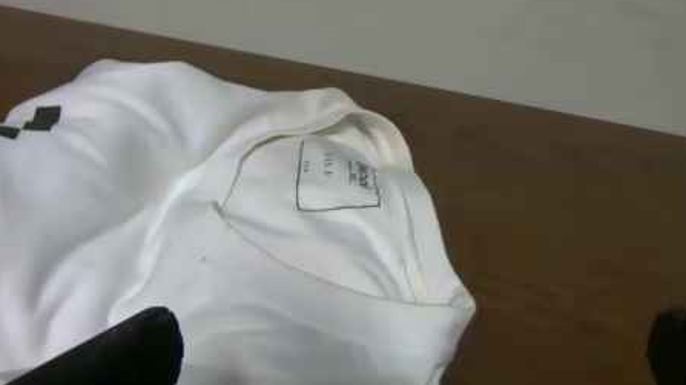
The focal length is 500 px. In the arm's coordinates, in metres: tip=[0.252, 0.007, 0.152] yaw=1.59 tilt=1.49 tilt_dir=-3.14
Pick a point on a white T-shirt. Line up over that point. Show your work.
White T-shirt: at (201, 195)
Going straight down, the gripper lands: below the picture
Offset right in the picture ≈ -0.088 m
Offset up in the picture ≈ 0.127 m
Picture right, in the arm's axes = (cos(yaw), sin(yaw)) = (cos(1.59), sin(1.59)) = (-0.019, 1.000)
Picture up, in the arm's axes = (-sin(yaw), cos(yaw)) = (-1.000, -0.019)
Move = offset right × picture right + offset up × picture up = -0.088 × (-0.019, 1.000) + 0.127 × (-1.000, -0.019) = (-0.125, -0.090) m
New position = tip + move = (0.252, 0.007) + (-0.125, -0.090) = (0.127, -0.083) m
Distance to move = √((-0.125)² + (-0.090)²) = 0.154 m
Lined up to begin with (within 0.02 m)? 0.154 ≥ 0.02, so no
